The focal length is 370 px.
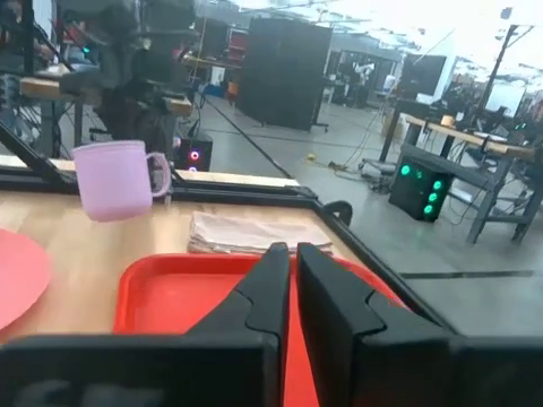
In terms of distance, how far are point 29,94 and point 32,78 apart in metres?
0.107

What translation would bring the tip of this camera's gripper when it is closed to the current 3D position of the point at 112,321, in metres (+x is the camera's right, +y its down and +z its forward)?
(-0.173, 0.105, 0.266)

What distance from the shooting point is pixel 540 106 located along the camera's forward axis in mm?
3518

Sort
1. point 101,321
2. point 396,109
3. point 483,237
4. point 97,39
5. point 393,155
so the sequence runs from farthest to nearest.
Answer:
point 393,155 > point 396,109 > point 483,237 > point 97,39 > point 101,321

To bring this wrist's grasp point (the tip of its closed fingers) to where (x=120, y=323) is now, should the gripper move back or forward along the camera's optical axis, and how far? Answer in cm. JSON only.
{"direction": "forward", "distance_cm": 23.4}

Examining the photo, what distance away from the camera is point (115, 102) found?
1.505 feet

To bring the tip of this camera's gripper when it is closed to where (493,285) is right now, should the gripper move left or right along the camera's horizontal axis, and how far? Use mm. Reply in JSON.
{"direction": "right", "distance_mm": 1479}

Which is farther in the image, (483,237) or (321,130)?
(321,130)

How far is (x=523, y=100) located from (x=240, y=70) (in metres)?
3.299

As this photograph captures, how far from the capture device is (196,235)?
1.845 feet

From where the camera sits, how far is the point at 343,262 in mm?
563

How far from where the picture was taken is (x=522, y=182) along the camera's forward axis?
356.3 cm

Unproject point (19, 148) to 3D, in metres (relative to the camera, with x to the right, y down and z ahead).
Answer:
(-0.407, -0.089, 0.577)

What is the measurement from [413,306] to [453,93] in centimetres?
376.7

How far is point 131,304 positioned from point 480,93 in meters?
4.034

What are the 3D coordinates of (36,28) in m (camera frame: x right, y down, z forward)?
(-1.324, -0.985, 2.007)

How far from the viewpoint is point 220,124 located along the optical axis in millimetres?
4793

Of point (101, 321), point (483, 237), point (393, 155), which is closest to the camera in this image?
point (101, 321)

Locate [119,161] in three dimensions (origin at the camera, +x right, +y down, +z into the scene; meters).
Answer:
(-0.173, -0.048, 0.411)

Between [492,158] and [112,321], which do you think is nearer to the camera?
[112,321]

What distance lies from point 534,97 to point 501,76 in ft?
1.253

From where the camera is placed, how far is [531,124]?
125.39 inches

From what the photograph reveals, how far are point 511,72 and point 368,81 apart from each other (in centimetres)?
180.6

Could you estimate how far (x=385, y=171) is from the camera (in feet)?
13.808

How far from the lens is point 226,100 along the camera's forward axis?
16.974 ft

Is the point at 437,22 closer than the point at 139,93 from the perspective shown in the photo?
No

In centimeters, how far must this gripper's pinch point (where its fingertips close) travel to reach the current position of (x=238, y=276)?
40.3
